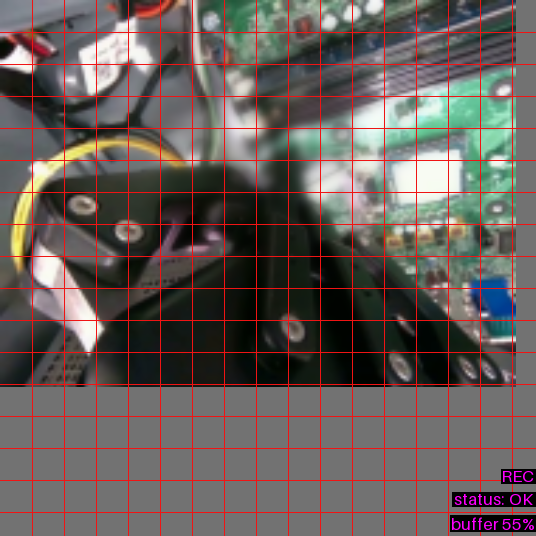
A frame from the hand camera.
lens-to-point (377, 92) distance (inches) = 5.9
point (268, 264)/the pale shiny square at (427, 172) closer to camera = point (268, 264)
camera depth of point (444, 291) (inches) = 9.0
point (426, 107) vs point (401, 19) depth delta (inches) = 1.0
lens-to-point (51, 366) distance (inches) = 5.3
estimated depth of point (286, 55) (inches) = 5.9
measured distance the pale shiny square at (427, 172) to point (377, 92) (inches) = 2.2
